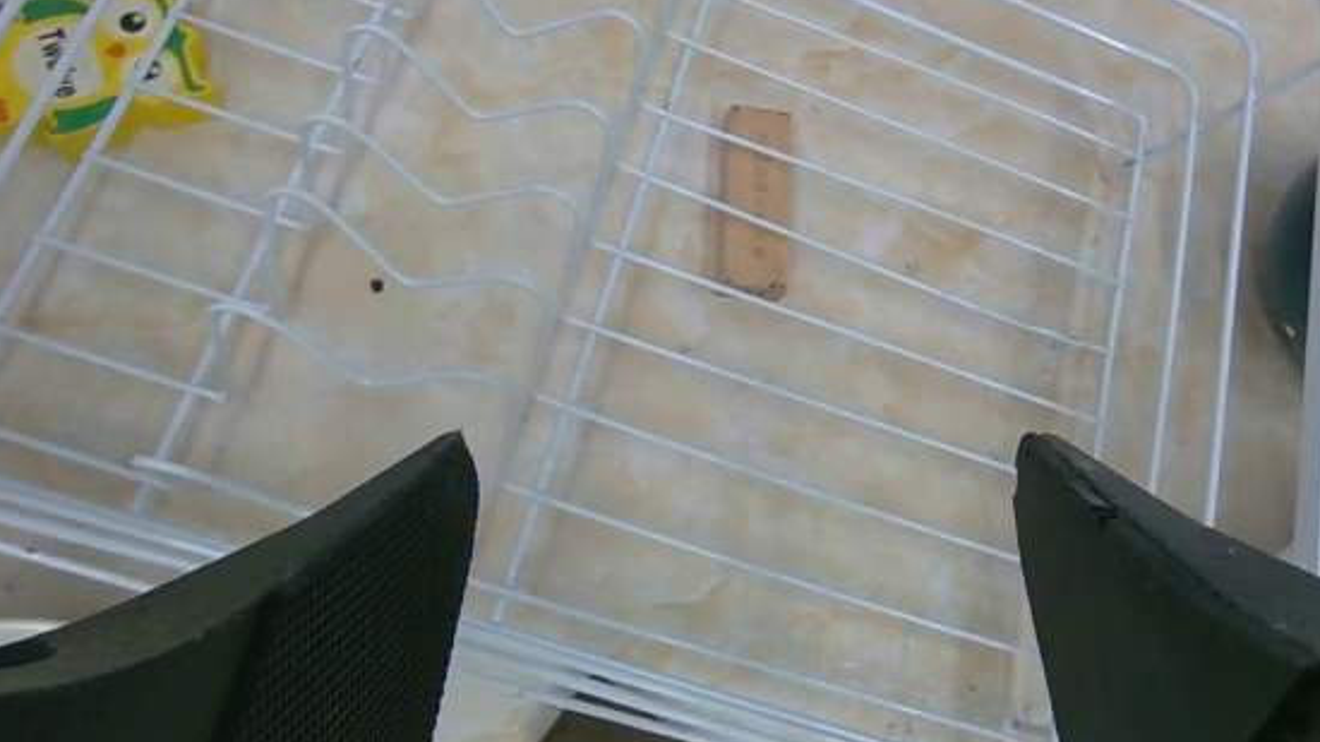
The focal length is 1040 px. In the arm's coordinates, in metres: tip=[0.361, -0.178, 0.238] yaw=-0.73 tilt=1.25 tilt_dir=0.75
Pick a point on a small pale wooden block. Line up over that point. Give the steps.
Small pale wooden block: pixel (754, 181)
Where the gripper would land: (578, 610)
Gap right in the picture ≈ 0.056 m
Gap up in the picture ≈ 0.158 m
Picture right, in the arm's axes = (cos(yaw), sin(yaw)) = (cos(-0.73), sin(-0.73)) = (0.745, -0.667)
Picture up, in the arm's axes = (-sin(yaw), cos(yaw)) = (0.667, 0.745)
Move = gap right × picture right + gap up × picture up = 0.056 × (0.745, -0.667) + 0.158 × (0.667, 0.745) = (0.147, 0.080) m
Target = tip + move = (0.361, -0.178) + (0.147, 0.080) = (0.508, -0.098) m
Distance to move = √(0.147² + 0.080²) = 0.167 m
Lined up before the move (within 0.02 m)? 0.167 ≥ 0.02, so no
